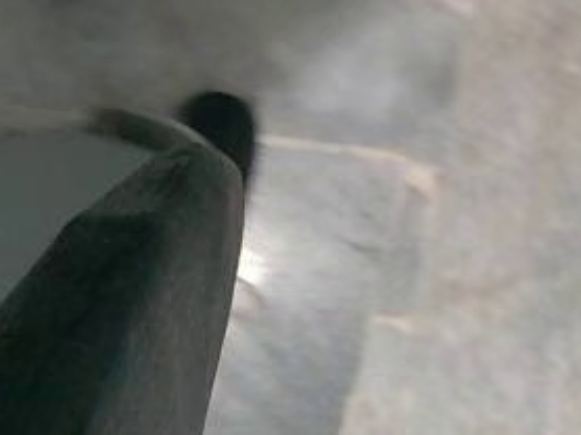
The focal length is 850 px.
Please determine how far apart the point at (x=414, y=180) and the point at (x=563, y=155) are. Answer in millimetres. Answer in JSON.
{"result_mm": 119}

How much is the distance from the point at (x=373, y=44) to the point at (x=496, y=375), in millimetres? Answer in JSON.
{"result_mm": 277}

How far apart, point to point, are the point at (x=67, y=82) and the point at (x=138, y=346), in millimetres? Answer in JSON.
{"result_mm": 580}

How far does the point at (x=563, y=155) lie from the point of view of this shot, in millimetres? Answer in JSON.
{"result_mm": 645}

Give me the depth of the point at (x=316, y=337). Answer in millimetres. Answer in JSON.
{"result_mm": 665}

